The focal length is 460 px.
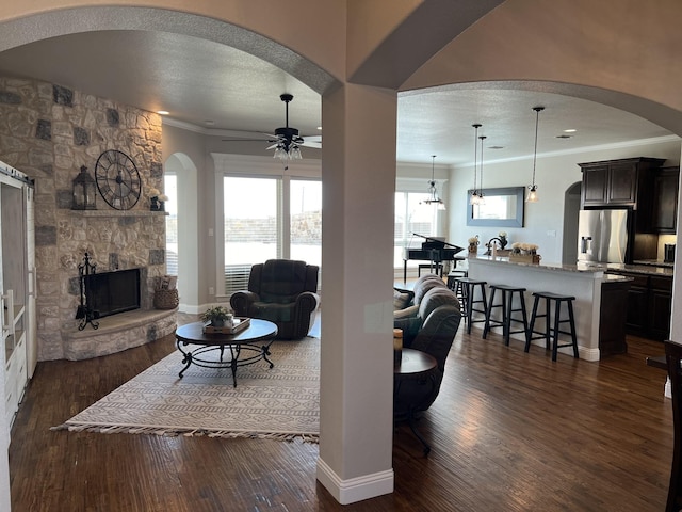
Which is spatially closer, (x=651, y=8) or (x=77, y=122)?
(x=651, y=8)

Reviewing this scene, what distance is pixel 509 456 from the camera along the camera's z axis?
3.14 m

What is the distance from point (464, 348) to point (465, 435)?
2417mm

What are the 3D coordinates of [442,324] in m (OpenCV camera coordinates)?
(0.80, 0.54, 3.61)

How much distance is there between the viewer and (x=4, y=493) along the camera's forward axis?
2.03 m

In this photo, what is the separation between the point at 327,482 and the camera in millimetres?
2727

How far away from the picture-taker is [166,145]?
267 inches

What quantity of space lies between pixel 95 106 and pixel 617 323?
6759 mm

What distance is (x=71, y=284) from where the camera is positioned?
5277mm

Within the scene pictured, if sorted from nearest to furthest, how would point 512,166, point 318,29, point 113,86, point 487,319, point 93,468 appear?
point 318,29 < point 93,468 < point 113,86 < point 487,319 < point 512,166

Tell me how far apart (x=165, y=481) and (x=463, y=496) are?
5.87ft

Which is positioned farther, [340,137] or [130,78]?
[130,78]

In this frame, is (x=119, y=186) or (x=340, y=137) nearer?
(x=340, y=137)

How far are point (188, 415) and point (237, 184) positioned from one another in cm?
489

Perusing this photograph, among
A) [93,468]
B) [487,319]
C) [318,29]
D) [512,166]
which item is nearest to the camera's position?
[318,29]

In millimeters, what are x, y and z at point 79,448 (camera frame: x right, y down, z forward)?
(-1828, 1344, 3211)

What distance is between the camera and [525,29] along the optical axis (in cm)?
294

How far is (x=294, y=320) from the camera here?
599 centimetres

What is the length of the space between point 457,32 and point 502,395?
10.8 feet

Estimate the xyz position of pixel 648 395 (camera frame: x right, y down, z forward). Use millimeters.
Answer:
(2859, 1293, 4273)

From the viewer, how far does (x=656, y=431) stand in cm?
354

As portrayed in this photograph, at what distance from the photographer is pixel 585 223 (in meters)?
7.71

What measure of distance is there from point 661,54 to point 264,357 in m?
4.42
